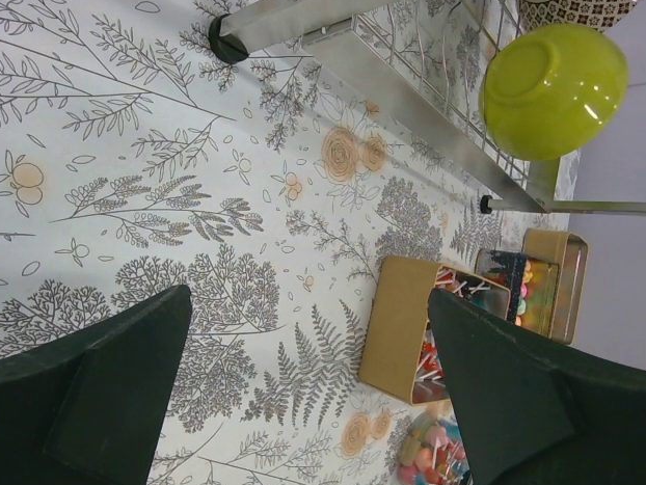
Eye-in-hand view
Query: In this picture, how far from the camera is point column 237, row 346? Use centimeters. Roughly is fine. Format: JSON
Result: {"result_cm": 24}
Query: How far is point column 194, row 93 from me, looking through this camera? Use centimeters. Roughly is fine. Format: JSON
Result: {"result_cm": 21}
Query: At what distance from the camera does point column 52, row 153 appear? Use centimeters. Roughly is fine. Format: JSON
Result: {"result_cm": 16}
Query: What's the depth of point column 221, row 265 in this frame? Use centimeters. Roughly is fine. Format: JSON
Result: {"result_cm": 23}
